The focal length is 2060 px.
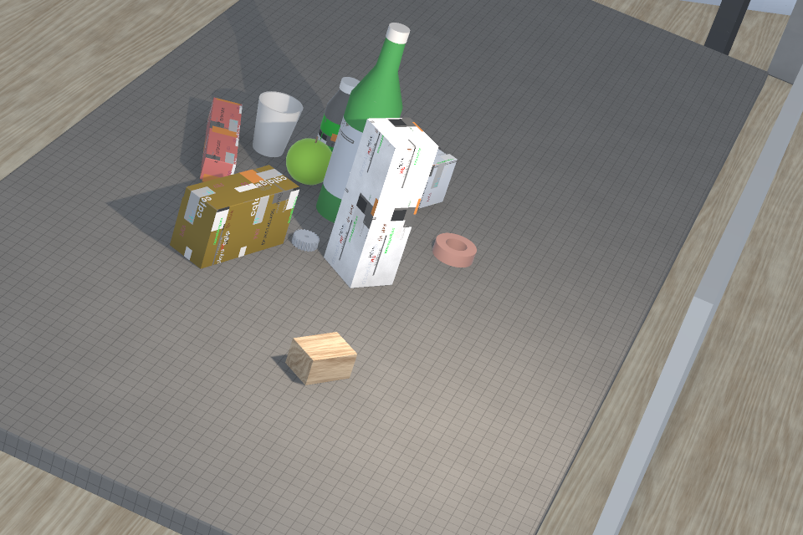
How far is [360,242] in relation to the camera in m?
2.768

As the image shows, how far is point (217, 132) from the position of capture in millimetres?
2983

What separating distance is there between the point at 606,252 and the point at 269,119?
0.544m

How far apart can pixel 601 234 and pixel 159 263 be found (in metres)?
0.762

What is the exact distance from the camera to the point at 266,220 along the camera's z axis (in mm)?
2782

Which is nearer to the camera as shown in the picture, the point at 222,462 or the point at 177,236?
the point at 222,462

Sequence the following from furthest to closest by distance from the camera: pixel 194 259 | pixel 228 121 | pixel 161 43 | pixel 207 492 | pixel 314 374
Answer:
1. pixel 161 43
2. pixel 228 121
3. pixel 194 259
4. pixel 314 374
5. pixel 207 492

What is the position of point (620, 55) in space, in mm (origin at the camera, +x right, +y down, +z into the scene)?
(400, -388, 3771)

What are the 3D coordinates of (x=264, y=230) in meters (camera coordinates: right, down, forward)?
(-0.185, -0.050, 2.793)

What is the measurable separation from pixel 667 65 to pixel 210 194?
1341mm

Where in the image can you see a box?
[234, 216]

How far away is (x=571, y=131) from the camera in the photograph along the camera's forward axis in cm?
343.0

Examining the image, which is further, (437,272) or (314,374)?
(437,272)

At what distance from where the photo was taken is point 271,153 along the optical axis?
3047 millimetres

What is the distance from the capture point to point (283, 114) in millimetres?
3004

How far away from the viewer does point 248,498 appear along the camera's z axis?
2341 mm

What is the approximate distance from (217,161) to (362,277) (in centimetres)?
28.9

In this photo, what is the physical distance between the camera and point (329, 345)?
2587 millimetres
